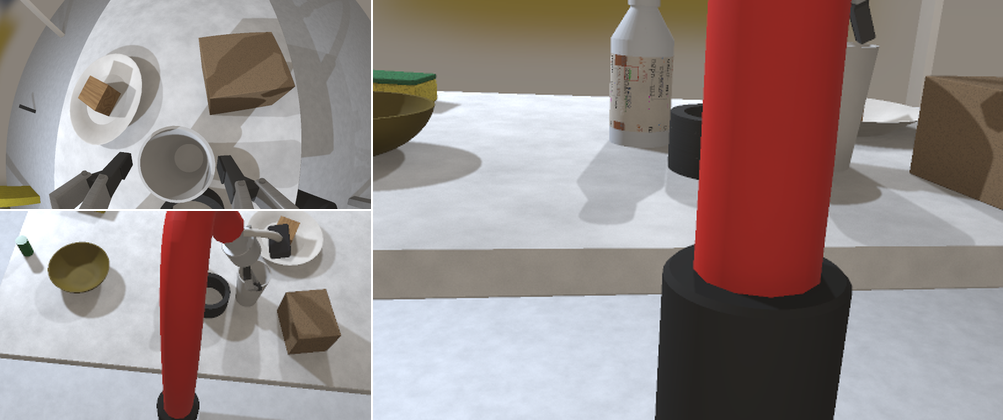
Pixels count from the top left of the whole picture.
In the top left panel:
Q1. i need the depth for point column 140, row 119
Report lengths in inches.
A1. 10.5 inches, roughly.

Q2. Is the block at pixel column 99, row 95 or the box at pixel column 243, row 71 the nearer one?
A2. That would be the box.

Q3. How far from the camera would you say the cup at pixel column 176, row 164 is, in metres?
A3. The depth is 0.230 metres.

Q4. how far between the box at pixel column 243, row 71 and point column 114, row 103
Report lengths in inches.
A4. 9.6 inches or so.

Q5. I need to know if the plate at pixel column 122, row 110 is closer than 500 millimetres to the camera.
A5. Yes

